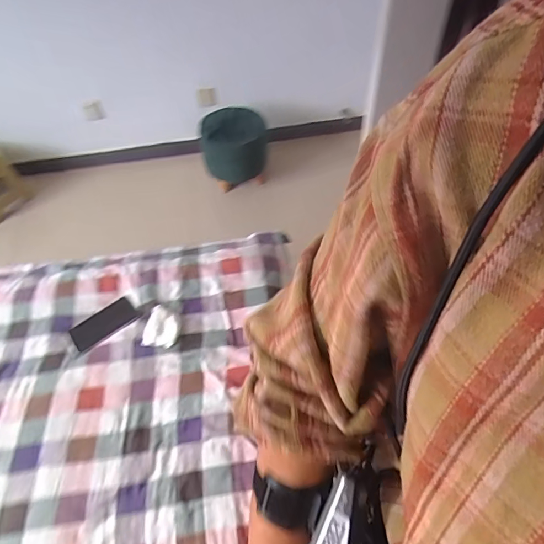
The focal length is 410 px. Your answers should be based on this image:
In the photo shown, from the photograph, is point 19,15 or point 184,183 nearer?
point 19,15

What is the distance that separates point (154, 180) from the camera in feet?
6.40

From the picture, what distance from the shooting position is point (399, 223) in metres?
0.21

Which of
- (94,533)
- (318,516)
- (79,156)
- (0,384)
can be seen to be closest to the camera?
(318,516)

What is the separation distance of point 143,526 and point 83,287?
20.47 inches

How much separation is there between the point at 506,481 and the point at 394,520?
159mm

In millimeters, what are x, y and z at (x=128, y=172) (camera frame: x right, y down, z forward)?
(-659, -458, 1870)

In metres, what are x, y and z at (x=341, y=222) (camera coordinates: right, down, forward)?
(0.045, -0.033, 0.266)

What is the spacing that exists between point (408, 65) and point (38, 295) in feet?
5.10

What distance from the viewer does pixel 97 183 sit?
183.9 cm

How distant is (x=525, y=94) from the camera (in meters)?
0.16

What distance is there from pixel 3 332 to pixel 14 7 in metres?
0.84

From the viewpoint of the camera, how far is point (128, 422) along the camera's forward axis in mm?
801

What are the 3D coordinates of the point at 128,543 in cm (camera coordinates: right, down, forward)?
(-23.7, 44.6, 69.2)

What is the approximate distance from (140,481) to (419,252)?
72.4 centimetres

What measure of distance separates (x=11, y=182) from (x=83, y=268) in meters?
0.95

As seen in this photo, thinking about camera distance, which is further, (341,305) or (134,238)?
(134,238)

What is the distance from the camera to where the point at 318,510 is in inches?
13.19

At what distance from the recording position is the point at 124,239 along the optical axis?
216.5cm

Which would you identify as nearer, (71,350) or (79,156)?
(71,350)

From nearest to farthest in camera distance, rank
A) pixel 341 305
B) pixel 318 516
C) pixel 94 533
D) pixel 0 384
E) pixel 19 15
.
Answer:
pixel 341 305 < pixel 318 516 < pixel 94 533 < pixel 0 384 < pixel 19 15

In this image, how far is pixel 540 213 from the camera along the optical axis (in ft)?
0.55

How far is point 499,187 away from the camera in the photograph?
172 millimetres
